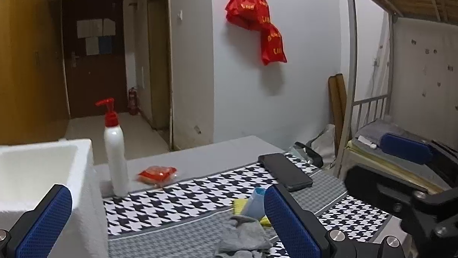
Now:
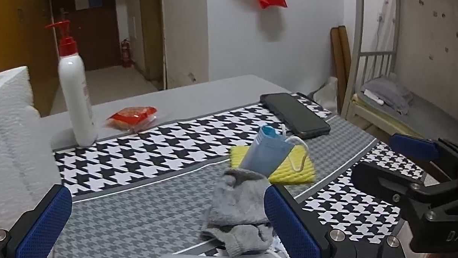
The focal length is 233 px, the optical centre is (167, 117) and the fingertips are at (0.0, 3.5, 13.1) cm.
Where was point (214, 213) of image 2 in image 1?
[223, 243]
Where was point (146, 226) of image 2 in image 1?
[176, 253]
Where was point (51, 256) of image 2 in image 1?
out of view
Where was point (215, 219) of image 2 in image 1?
[223, 247]
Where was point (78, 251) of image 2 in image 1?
out of view
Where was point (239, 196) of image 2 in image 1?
[240, 232]
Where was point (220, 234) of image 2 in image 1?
[227, 257]
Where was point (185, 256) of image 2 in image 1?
out of view
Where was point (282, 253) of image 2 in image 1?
out of view
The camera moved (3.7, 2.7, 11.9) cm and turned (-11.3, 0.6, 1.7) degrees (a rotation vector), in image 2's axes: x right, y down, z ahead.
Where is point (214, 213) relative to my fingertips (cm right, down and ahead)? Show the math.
Match in image 1: (223, 243)
Lens distortion: too large to triangulate
Depth ≈ 19.8 cm
Right of the camera ≈ 4.3 cm
Down from the camera ≈ 8.8 cm
Offset = (right, down, depth) - fingertips = (4.3, 8.8, 19.8) - (0.0, 3.5, 13.1) = (4.3, 5.3, 6.7) cm
Is that point where the fingertips would close? no
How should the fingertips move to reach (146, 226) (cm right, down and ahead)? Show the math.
Match in image 1: (176, 253)
Lens distortion: too large to triangulate
Depth ≈ 22.4 cm
Right of the camera ≈ -2.1 cm
Down from the camera ≈ 11.3 cm
Offset = (right, down, depth) - fingertips = (-2.1, 11.3, 22.4) - (0.0, 3.5, 13.1) = (-2.1, 7.8, 9.3) cm
Is that point where the fingertips would close? no
